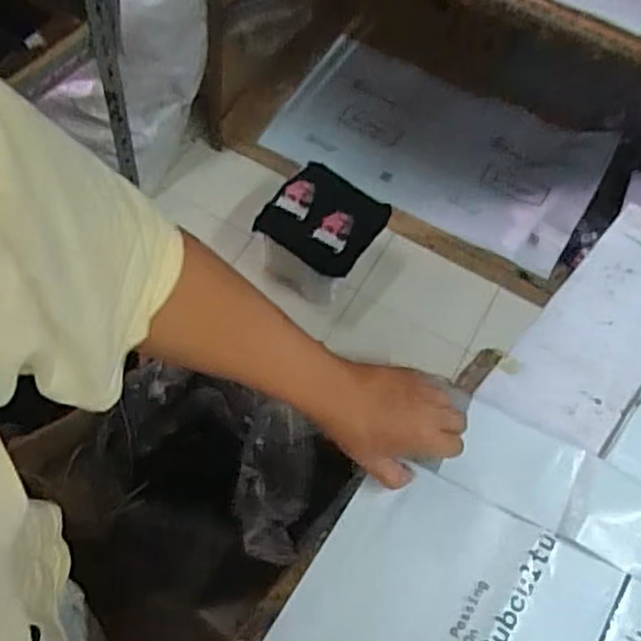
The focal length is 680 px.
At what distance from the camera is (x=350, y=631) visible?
1.960 feet

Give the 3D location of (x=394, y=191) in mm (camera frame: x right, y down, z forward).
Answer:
(208, -362, 1920)

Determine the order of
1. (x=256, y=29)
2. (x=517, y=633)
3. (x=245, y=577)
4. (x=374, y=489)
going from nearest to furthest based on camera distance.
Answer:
(x=517, y=633) → (x=374, y=489) → (x=245, y=577) → (x=256, y=29)

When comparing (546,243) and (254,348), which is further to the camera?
(546,243)

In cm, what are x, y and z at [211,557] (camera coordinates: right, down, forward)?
(-20.3, 44.1, 127.4)

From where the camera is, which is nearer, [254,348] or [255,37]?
[254,348]

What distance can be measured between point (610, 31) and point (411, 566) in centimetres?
100.9

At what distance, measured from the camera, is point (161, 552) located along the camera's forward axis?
4.208 ft

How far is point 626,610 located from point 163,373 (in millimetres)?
960

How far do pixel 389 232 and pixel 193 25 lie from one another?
0.683 metres

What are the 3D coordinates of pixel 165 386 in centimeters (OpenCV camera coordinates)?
(-30.7, 13.0, 135.7)

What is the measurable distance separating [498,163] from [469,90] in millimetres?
255

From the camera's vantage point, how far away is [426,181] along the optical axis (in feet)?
6.360

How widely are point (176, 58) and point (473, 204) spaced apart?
34.49 inches

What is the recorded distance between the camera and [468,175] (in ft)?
6.437

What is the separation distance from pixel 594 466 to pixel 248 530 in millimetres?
349

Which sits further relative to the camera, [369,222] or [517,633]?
[369,222]

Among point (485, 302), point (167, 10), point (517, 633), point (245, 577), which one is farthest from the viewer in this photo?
point (485, 302)

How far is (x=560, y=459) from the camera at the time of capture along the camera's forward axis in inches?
25.82

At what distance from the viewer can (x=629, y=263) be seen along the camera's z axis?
79.2cm

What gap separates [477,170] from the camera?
195.8cm

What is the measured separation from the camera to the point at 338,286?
5.206 ft

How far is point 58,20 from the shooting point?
0.995 metres
